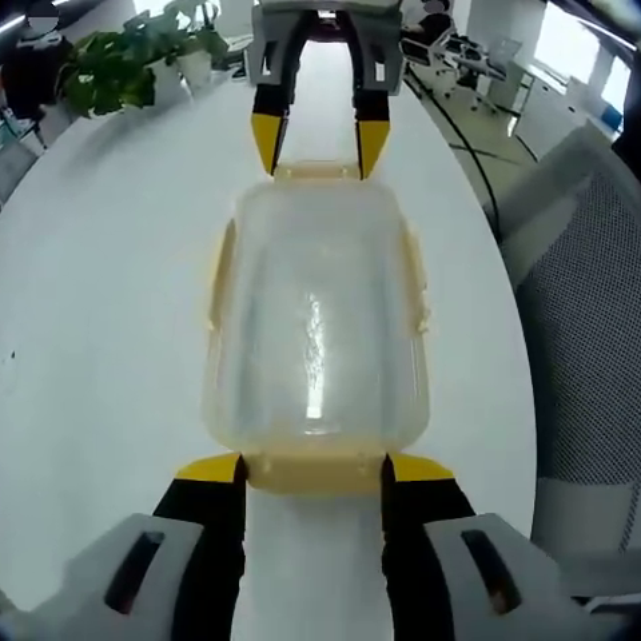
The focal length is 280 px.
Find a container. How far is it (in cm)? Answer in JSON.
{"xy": [315, 377], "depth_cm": 18.1}
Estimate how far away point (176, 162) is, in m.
0.307
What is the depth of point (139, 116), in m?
0.413
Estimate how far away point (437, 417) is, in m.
0.186
